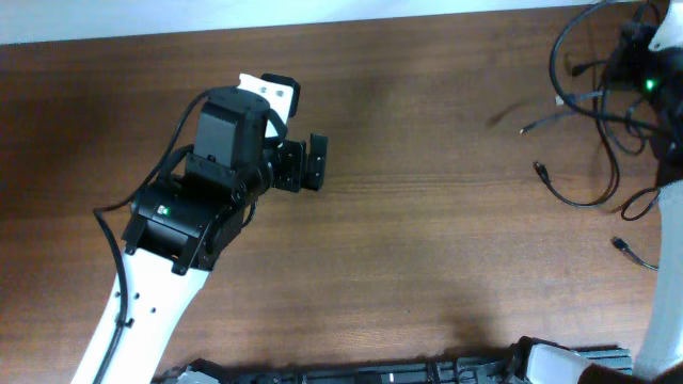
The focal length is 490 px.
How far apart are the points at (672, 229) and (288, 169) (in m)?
0.385
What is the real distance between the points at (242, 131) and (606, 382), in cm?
40.0
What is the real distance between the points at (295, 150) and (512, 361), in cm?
45.0
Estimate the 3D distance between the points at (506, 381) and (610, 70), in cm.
46.4
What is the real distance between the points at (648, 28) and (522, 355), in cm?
45.8
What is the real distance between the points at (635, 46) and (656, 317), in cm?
29.2
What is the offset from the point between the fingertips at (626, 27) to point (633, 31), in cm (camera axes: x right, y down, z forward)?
-1.4, 1.8, -3.8
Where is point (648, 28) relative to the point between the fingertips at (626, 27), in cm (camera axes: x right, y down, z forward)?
-2.0, 2.6, -7.4
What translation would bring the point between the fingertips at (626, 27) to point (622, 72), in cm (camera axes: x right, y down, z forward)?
-4.3, 7.3, -6.5
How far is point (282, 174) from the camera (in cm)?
57.1
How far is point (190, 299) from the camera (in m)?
0.434
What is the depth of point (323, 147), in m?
0.571
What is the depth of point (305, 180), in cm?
58.9
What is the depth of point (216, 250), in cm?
42.3
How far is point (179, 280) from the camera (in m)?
0.399
